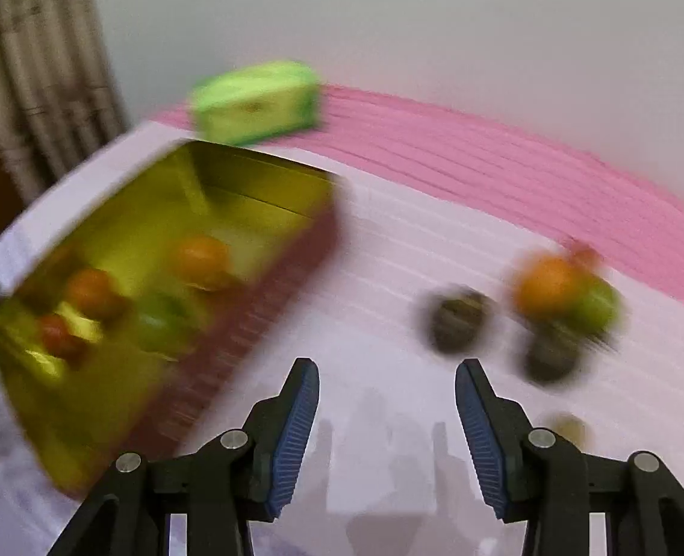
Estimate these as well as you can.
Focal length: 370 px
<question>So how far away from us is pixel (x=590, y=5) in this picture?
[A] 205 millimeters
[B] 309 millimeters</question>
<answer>A</answer>
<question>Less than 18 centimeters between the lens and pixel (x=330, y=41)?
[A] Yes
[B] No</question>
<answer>B</answer>
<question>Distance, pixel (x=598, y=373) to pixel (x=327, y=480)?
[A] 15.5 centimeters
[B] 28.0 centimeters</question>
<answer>A</answer>
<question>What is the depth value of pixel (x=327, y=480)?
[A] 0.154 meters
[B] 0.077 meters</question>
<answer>A</answer>
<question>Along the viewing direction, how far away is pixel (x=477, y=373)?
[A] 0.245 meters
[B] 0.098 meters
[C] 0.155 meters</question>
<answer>B</answer>
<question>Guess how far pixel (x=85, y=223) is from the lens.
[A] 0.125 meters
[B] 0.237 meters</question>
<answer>B</answer>
